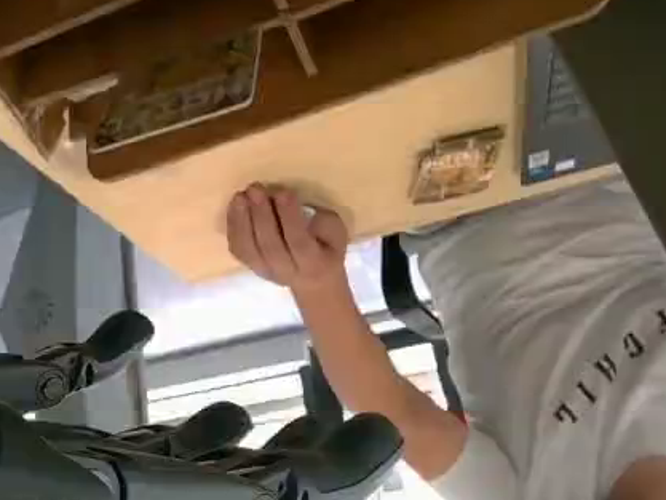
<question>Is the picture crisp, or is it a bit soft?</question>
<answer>It is a bit soft and blurry, with fine details hard to make out.</answer>
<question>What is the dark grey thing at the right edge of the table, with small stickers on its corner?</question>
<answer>A laptop</answer>
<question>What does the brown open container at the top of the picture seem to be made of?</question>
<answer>Cardboard</answer>
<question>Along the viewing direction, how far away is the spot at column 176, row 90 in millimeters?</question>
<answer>Around 224 mm.</answer>
